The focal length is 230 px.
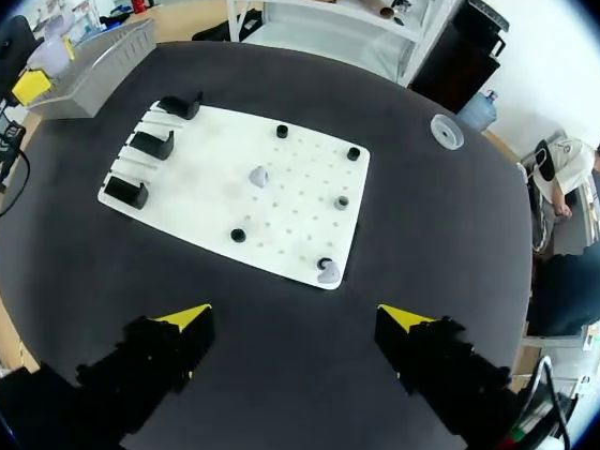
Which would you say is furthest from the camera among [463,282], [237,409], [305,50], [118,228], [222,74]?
[305,50]

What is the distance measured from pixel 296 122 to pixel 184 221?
0.547 ft

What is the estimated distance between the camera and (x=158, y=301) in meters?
0.180

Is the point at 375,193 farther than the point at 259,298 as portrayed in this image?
Yes

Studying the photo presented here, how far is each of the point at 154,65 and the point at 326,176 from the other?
383mm

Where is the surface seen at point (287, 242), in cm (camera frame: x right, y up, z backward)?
(-1.1, -1.6, -20.5)

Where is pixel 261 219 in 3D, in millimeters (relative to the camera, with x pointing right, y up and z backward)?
(-35, 6, -209)

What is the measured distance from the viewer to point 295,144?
0.770 feet

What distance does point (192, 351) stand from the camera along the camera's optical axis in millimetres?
71

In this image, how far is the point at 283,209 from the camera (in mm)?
213

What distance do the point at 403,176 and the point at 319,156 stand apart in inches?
4.09

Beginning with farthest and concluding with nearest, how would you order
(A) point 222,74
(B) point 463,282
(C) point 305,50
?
1. (C) point 305,50
2. (A) point 222,74
3. (B) point 463,282

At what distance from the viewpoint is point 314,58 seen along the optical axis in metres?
0.296

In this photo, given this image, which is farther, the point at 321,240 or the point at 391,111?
the point at 391,111

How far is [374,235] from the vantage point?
0.730 ft

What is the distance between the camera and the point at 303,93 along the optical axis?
26.7 cm

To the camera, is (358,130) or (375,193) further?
(358,130)

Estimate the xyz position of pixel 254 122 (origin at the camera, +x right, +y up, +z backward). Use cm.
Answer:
(-5.2, 11.7, -23.8)

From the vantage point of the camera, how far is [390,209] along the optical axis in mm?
233

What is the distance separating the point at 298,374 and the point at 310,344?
0.033 meters

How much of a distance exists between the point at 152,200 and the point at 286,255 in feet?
0.498

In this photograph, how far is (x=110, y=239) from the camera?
0.617 ft

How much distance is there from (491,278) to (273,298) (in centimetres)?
29.3
